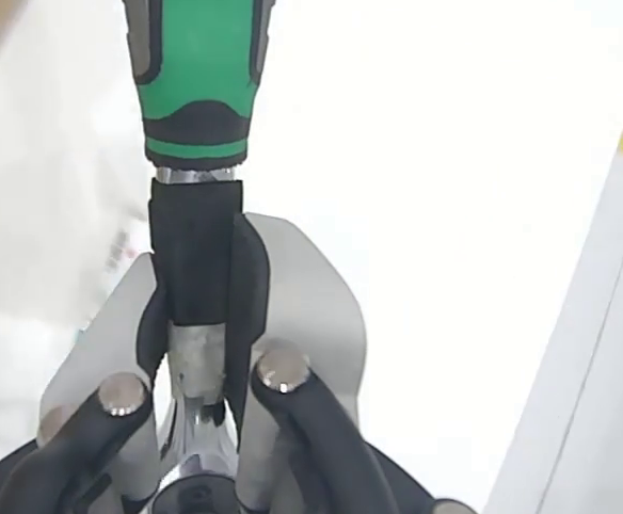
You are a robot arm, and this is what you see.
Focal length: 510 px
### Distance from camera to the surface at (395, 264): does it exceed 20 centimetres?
yes

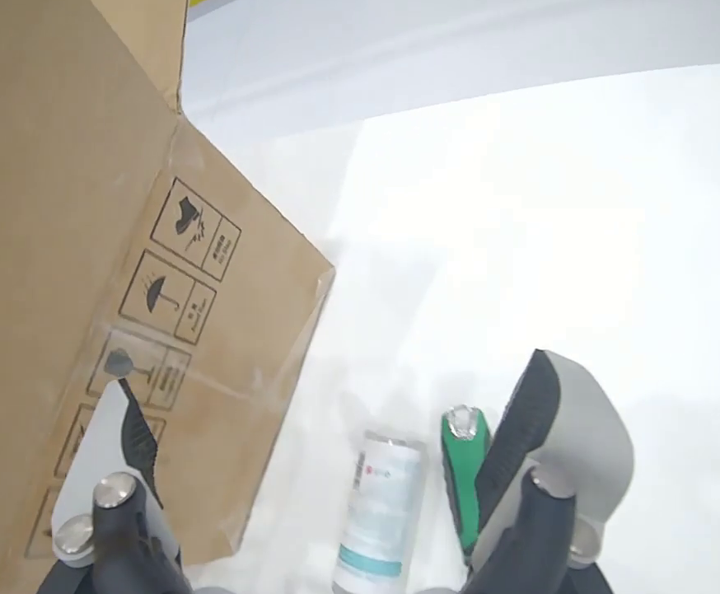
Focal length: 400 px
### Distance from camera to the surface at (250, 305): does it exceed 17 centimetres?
yes

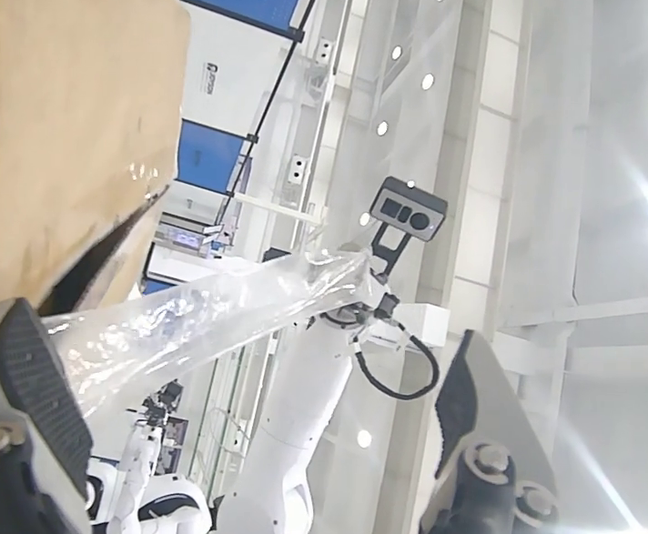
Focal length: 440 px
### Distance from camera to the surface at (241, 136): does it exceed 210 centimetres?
yes

